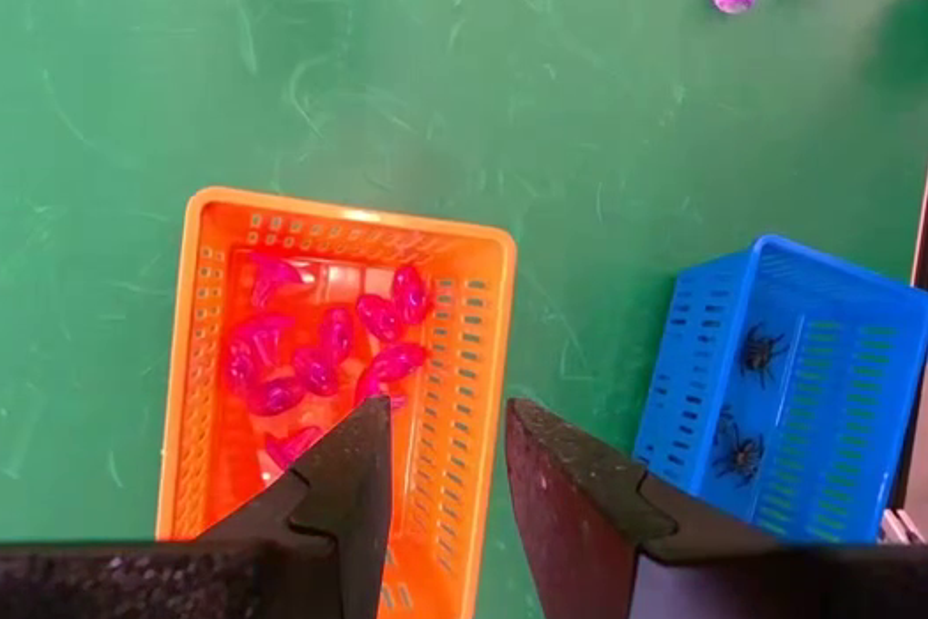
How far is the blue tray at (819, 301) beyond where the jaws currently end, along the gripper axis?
182 mm
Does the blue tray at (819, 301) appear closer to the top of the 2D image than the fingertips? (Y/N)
Y
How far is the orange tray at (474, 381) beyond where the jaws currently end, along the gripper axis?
100 mm
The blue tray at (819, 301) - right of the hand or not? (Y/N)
Y
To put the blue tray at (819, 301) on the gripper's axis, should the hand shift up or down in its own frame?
down
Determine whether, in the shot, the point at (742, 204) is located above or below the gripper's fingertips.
above
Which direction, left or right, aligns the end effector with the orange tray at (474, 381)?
right
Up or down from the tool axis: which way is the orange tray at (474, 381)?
down
